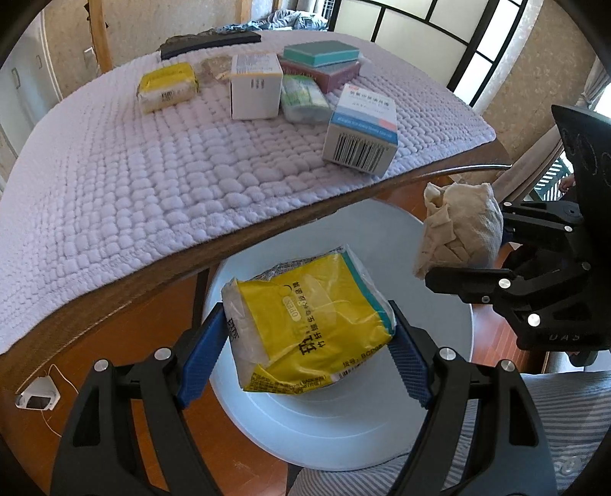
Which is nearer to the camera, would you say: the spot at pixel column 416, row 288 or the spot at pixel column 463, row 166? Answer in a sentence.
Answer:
When the spot at pixel column 416, row 288 and the spot at pixel column 463, row 166 are compared by distance to the camera, the closer is the spot at pixel column 463, row 166.
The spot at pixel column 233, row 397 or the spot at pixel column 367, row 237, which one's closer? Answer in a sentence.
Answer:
Of the spot at pixel column 367, row 237 and the spot at pixel column 233, row 397, the camera is closer to the spot at pixel column 233, row 397.
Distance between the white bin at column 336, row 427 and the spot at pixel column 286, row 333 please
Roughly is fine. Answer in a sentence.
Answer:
The straight-line distance between the white bin at column 336, row 427 and the spot at pixel column 286, row 333 is 22 cm.
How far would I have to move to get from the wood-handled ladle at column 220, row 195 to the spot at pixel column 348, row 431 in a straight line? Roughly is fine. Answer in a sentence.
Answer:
The camera can't see the wood-handled ladle from here.
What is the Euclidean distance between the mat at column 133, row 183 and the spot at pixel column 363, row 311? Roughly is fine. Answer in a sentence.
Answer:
From the mat at column 133, row 183 to the spot at pixel column 363, row 311 it is 15 cm.
